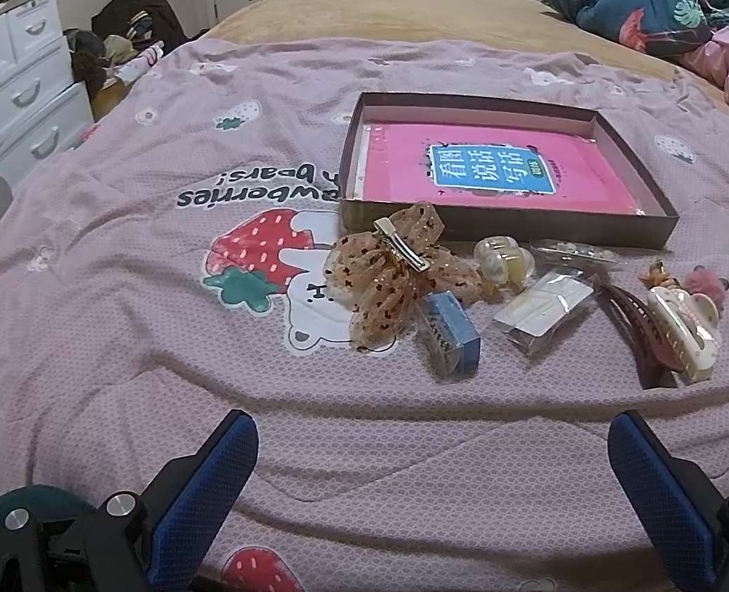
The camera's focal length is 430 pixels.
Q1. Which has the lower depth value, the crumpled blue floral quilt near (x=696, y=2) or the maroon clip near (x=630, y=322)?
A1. the maroon clip

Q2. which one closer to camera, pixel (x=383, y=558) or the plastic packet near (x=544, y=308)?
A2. pixel (x=383, y=558)

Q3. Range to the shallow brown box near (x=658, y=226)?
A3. 12.3 inches

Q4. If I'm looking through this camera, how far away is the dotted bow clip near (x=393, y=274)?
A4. 10.9 inches

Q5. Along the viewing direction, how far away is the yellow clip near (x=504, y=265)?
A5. 11.0 inches

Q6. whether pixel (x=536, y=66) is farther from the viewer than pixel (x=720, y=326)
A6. yes

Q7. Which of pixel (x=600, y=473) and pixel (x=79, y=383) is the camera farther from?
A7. pixel (x=79, y=383)

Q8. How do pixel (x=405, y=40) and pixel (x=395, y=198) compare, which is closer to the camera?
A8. pixel (x=395, y=198)

